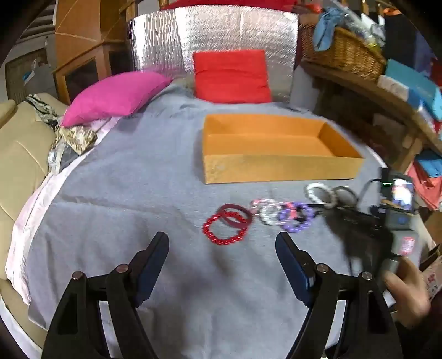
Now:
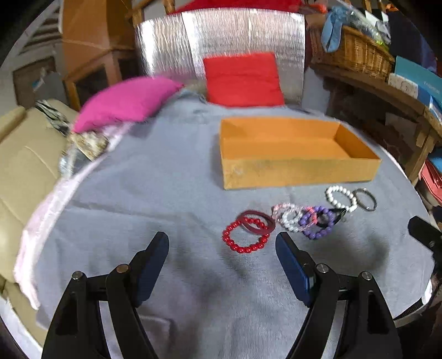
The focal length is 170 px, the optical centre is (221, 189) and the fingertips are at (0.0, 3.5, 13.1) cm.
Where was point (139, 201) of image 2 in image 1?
[123, 194]
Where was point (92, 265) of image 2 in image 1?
[81, 259]
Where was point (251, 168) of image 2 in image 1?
[233, 164]
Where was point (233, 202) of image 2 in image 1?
[213, 197]
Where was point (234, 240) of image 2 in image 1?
[213, 233]
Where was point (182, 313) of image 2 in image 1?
[165, 303]
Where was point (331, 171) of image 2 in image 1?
[313, 168]
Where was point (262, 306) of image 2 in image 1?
[240, 297]
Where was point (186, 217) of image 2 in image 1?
[167, 210]
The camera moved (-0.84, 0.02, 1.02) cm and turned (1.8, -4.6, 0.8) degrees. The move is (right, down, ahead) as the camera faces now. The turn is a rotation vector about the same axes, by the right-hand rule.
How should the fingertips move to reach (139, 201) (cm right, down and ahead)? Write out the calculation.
Same point in image 1: (123, 194)
Lens distortion: too large to triangulate
Depth ≈ 30.7 cm
Right of the camera ≈ -16.1 cm
Down from the camera ≈ 2.3 cm
From the fingertips = (right, down, depth) - fingertips = (-16.1, 2.3, 30.7) - (0.0, 3.5, 13.1) = (-16.1, -1.2, 17.6) cm
Between the fingers? no
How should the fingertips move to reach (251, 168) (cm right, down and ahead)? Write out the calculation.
Same point in image 1: (233, 164)
Lens distortion: small
Without the rotation = (233, 164) rotated by (-1.8, 4.6, -0.8) degrees = (246, 169)
Disparity in x = 246 - 251 = -5 px, too small to triangulate
Depth ≈ 27.2 cm
Right of the camera ≈ 5.0 cm
Down from the camera ≈ -3.5 cm
From the fingertips = (right, down, depth) - fingertips = (5.0, -3.5, 27.2) - (0.0, 3.5, 13.1) = (5.0, -7.0, 14.1) cm
Between the fingers? no
